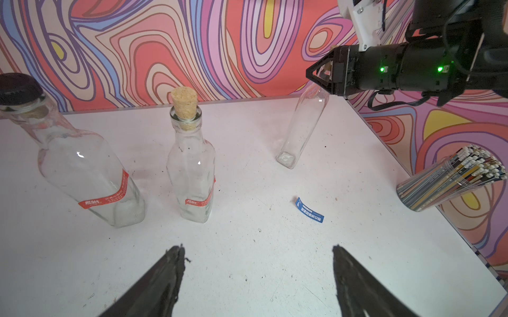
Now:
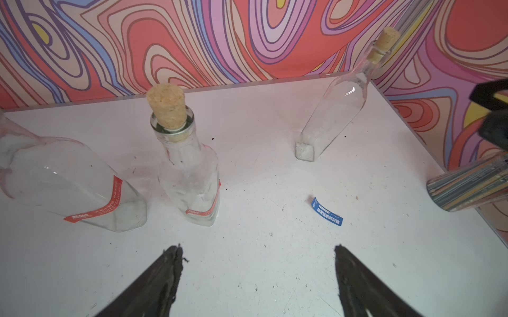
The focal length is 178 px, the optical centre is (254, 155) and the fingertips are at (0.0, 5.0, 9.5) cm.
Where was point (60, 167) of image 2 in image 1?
[88, 153]
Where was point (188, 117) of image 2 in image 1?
[197, 113]
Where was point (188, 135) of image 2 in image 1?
[196, 126]
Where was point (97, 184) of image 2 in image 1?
[111, 173]
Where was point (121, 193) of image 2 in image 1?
[127, 185]
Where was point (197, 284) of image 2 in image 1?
[191, 276]
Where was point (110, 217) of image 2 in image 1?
[111, 212]
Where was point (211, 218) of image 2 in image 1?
[206, 212]
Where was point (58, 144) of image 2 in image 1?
[87, 135]
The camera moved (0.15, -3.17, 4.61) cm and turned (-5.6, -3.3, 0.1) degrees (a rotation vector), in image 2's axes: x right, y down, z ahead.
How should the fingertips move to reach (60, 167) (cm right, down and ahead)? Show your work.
Match in image 1: (88, 153)
Lens distortion: small
Corrected for the turn = (88, 153) rotated by (5.6, 3.3, -0.1) degrees = (105, 136)
Parallax in x = 105 − 60 = 45 px
Pixels from centre = 105 − 254 = -149 px
Depth = (focal length × move right − pixels from centre × move ahead) ÷ parallax = (178 × 0.15 − (-149) × 4.61) ÷ 45 = (26.7 − (-686.89)) ÷ 45 = 713.59 ÷ 45 = 15.9 cm
Right of the camera = (x − centre x) × depth ÷ focal length = (60 − 254) × 15.9 ÷ 178 = -17.3 cm
Down from the camera = (y − centre y) × depth ÷ focal length = (167 − 155) × 15.9 ÷ 178 = 1.1 cm
From the fingertips = (right, down, depth) − fingertips = (-17.3, 1.1, 15.9) − (0.0, 5.0, 9.5) = (-17.3, -3.9, 6.4) cm
Between the fingers? no
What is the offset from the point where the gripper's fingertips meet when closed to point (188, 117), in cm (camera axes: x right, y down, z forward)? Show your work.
Match in image 1: (197, 113)
Lens distortion: small
Corrected for the turn = (197, 113) rotated by (5.6, 3.3, -0.1) degrees = (207, 95)
Parallax in y = 95 − 117 = -22 px
Pixels from centre = 95 − 155 = -60 px
Depth = (focal length × move down − pixels from centre × move ahead) ÷ parallax = (178 × (-3.17) − (-60) × 4.61) ÷ (-22) = (-564.26 − (-276.6)) ÷ (-22) = -287.66 ÷ (-22) = 13.1 cm
Right of the camera ≈ -4.9 cm
Down from the camera ≈ -2.6 cm
From the fingertips = (right, down, depth) − fingertips = (-4.9, -2.6, 13.1) − (0.0, 5.0, 9.5) = (-4.9, -7.6, 3.6) cm
Between the fingers? no
